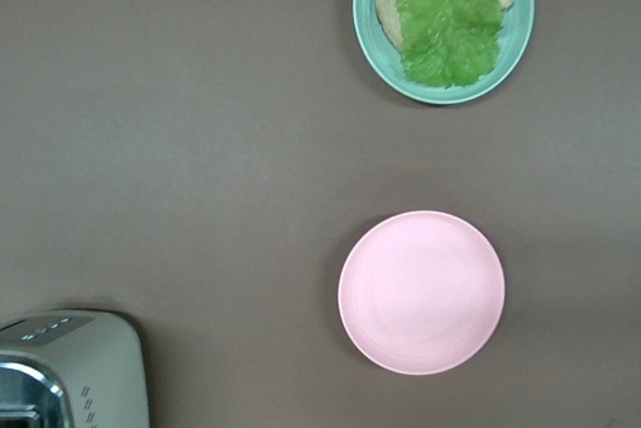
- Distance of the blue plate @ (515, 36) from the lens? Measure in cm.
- It's about 54.3 cm away.
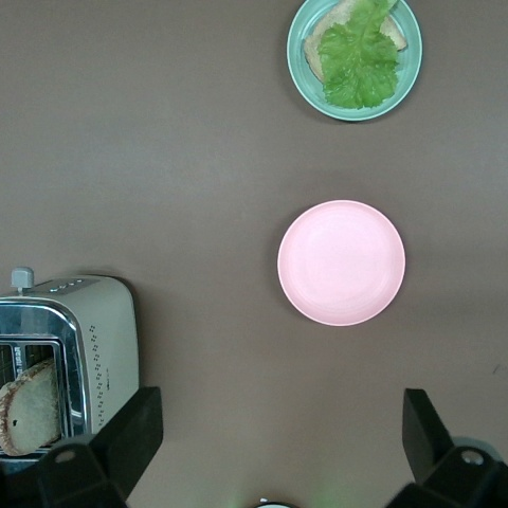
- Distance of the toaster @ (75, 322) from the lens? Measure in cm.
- It's about 50.3 cm away.
